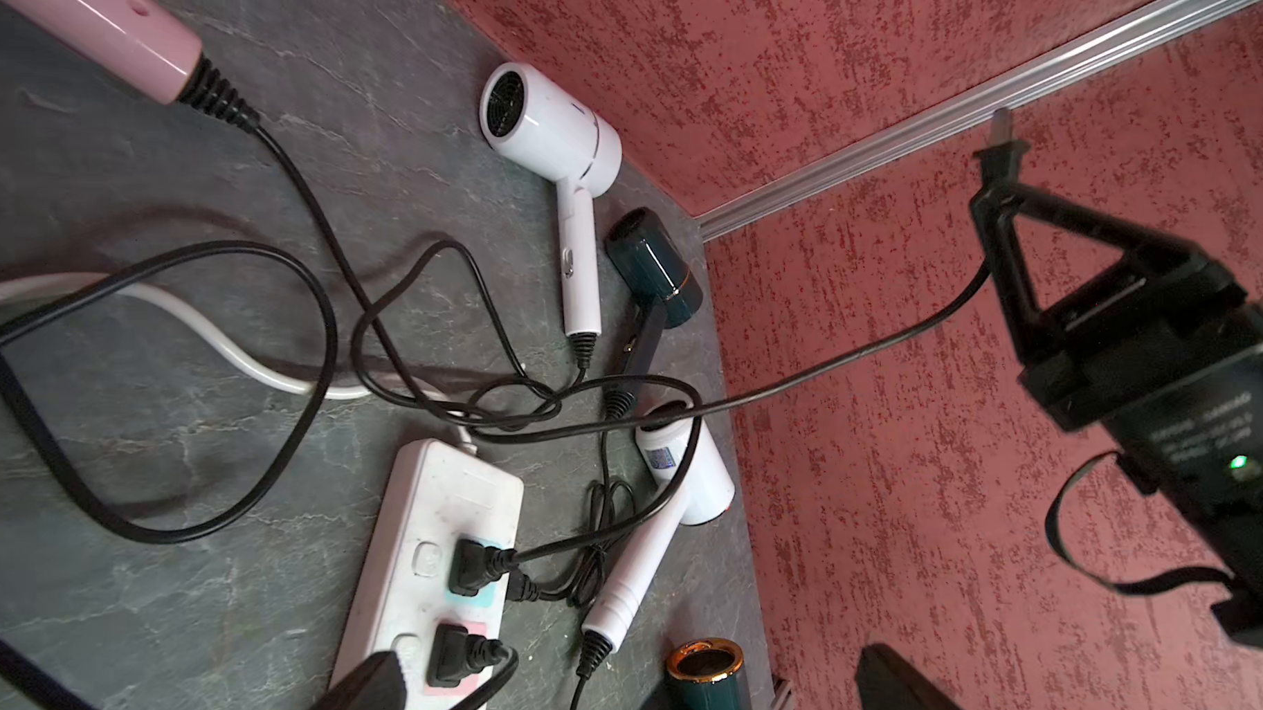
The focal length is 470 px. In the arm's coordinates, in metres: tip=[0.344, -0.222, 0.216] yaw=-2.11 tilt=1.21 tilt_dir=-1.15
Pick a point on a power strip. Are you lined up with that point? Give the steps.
Power strip: at (452, 497)
Going straight down, the gripper lands at: (235, 645)
Offset right in the picture ≈ 0.073 m
Offset up in the picture ≈ 0.069 m
Picture right, in the arm's axes = (cos(yaw), sin(yaw)) = (cos(-2.11), sin(-2.11)) = (-0.513, -0.858)
Picture up, in the arm's axes = (-sin(yaw), cos(yaw)) = (0.858, -0.513)
Move = offset right × picture right + offset up × picture up = 0.073 × (-0.513, -0.858) + 0.069 × (0.858, -0.513) = (0.022, -0.098) m
Goal = tip + move = (0.344, -0.222) + (0.022, -0.098) = (0.366, -0.320) m
Length of the move = √(0.022² + (-0.098)²) = 0.100 m
Lined up (within 0.02 m)? 0.100 ≥ 0.02, so no
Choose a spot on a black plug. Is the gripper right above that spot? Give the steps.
Black plug: at (479, 563)
Going straight down, the gripper lands at: (235, 645)
Offset right in the picture ≈ 0.083 m
Offset up in the picture ≈ 0.035 m
Picture right, in the arm's axes = (cos(yaw), sin(yaw)) = (cos(-2.11), sin(-2.11)) = (-0.513, -0.858)
Picture up, in the arm's axes = (-sin(yaw), cos(yaw)) = (0.858, -0.513)
Move = offset right × picture right + offset up × picture up = 0.083 × (-0.513, -0.858) + 0.035 × (0.858, -0.513) = (-0.013, -0.089) m
Goal = tip + move = (0.344, -0.222) + (-0.013, -0.089) = (0.331, -0.311) m
Length of the move = √((-0.013)² + (-0.089)²) = 0.090 m
Lined up (within 0.02 m)? 0.090 ≥ 0.02, so no
